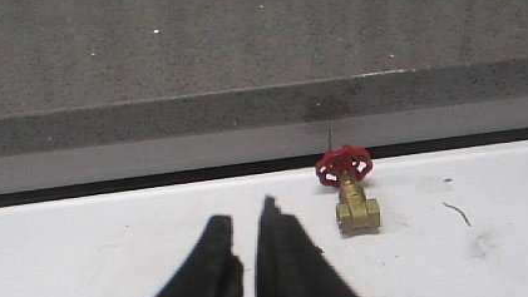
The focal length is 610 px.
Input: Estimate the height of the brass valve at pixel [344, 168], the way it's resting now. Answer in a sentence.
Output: It's 3.9 cm tall.
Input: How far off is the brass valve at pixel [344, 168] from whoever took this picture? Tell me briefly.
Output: 54.7 cm, roughly.
